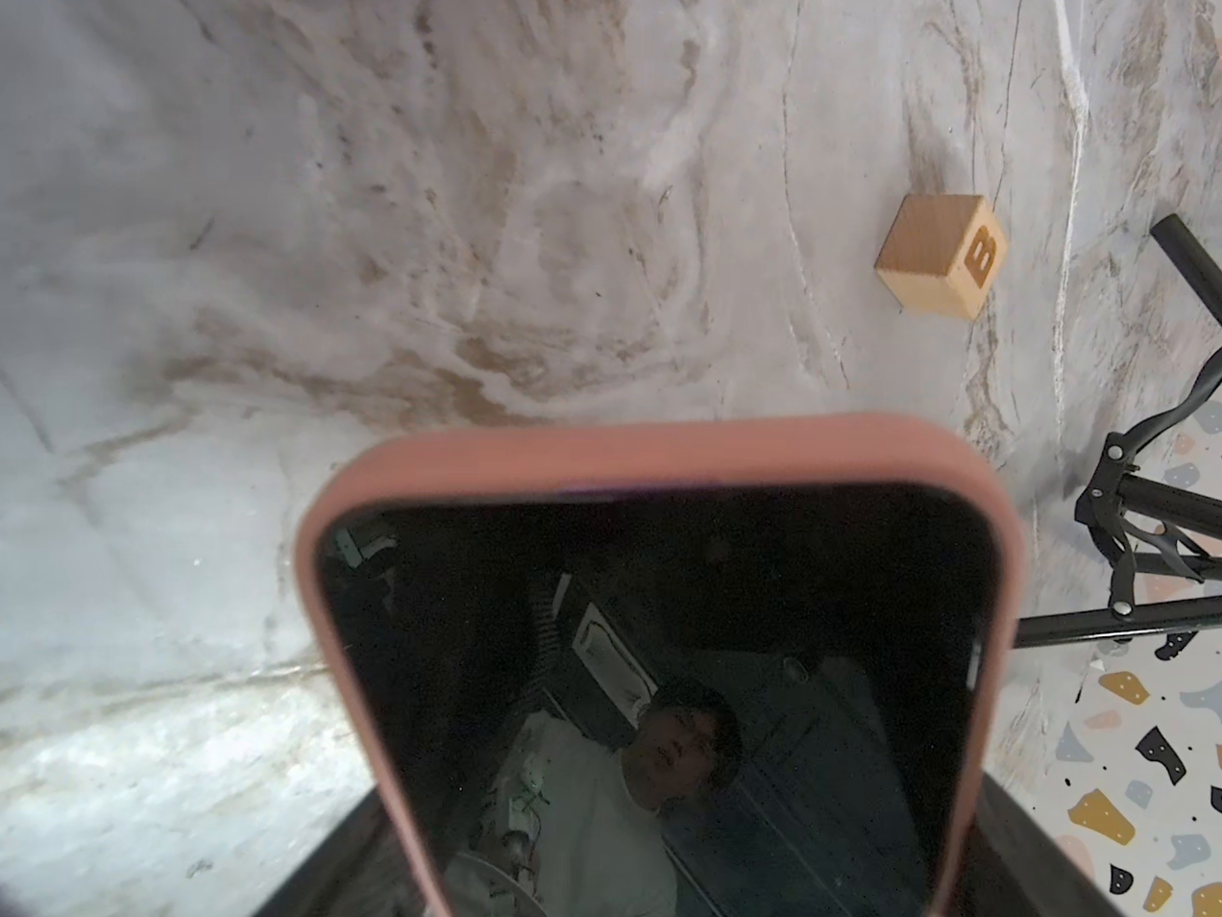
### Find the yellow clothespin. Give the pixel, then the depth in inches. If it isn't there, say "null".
null

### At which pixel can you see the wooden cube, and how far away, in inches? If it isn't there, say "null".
<939, 251>, 8.7 in

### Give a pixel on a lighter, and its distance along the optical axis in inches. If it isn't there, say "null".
null

